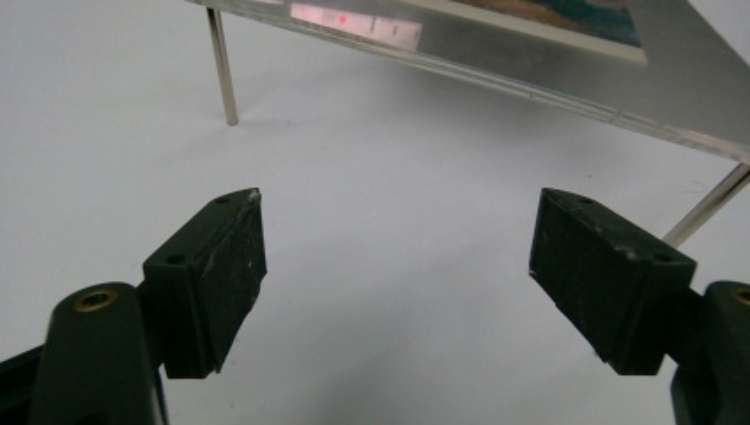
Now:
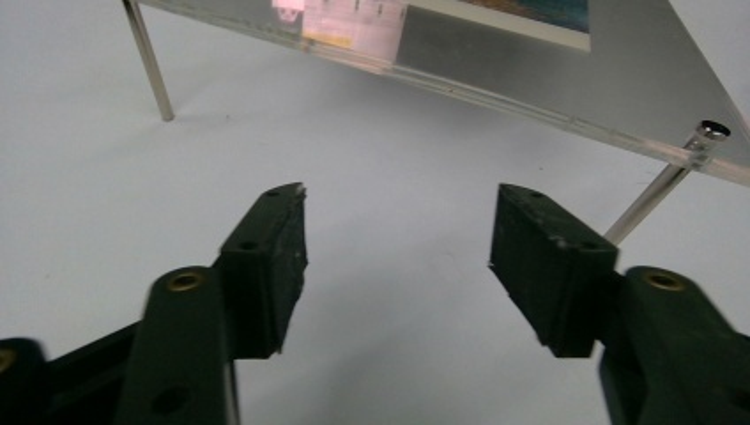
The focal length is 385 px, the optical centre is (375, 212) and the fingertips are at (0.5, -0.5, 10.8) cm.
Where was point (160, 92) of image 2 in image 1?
[228, 98]
